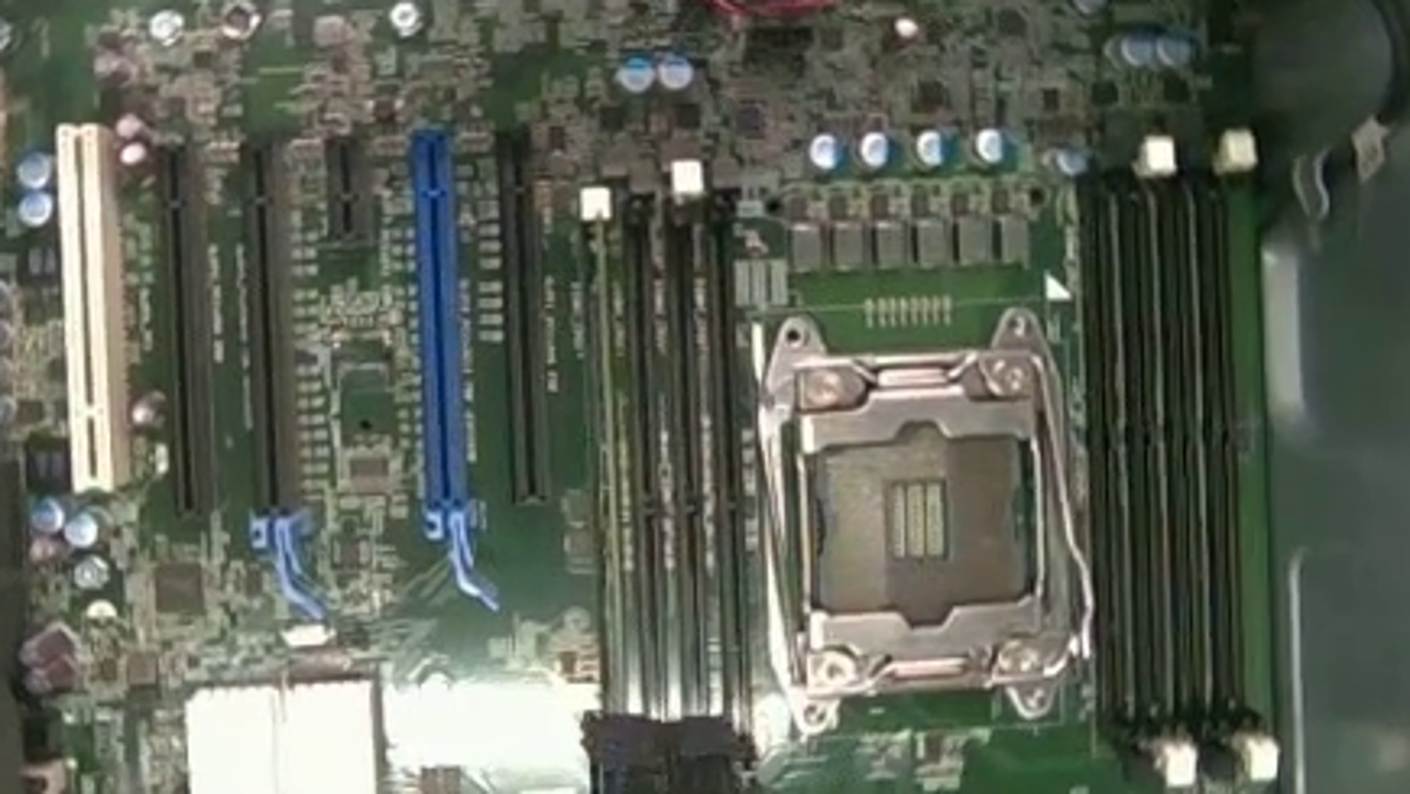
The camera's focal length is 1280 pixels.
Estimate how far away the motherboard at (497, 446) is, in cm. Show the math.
Real span ≈ 31.0 cm
Edge pixels: (28, 472), (1255, 406)
Span in pixels = √((1255 − 28)² + (472 − 406)²) = 1229 px
Depth = focal length × real span ÷ span in pixels = 1280 × 31.0 ÷ 1229 = 32.3 cm
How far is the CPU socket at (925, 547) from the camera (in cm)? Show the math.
Real span ≈ 8.5 cm
Edge pixels: (912, 353), (936, 689)
Span in pixels = √((936 − 912)² + (689 − 353)²) = 337 px
Depth = focal length × real span ÷ span in pixels = 1280 × 8.5 ÷ 337 = 32.3 cm
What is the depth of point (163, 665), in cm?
31.7
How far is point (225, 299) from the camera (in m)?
0.318
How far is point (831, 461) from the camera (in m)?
0.321
